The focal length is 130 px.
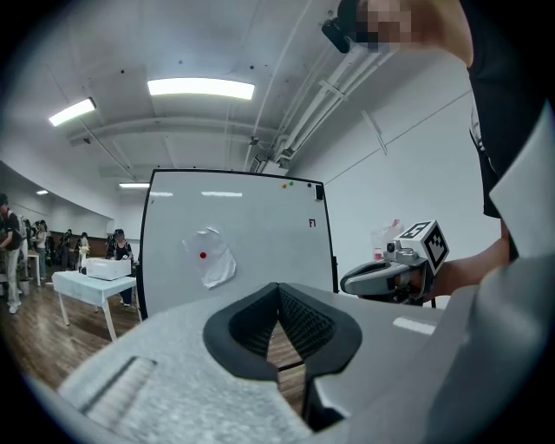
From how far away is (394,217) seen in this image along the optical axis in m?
1.018

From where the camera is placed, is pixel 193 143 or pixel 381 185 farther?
pixel 193 143

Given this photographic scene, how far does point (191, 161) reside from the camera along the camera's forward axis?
2940mm

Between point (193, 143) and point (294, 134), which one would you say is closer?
point (294, 134)

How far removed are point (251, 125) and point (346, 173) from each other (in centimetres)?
194.9

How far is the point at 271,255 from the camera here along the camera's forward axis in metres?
0.750

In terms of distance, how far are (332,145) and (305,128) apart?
18.79 inches

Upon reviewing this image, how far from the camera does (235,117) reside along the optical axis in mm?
2039

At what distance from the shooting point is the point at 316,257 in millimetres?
839

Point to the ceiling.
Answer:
[261, 52]

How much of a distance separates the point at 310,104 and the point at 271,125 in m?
1.248

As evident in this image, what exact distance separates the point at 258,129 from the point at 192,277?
2.714 metres

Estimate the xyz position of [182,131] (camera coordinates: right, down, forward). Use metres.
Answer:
(-1.920, -1.810, 2.006)

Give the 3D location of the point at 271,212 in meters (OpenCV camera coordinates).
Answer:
(-0.033, -0.046, 0.812)

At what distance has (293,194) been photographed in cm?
89.3

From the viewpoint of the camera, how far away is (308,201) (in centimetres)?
92.0

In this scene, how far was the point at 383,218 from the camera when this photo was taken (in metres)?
1.122

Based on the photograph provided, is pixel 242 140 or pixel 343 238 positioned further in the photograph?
pixel 242 140
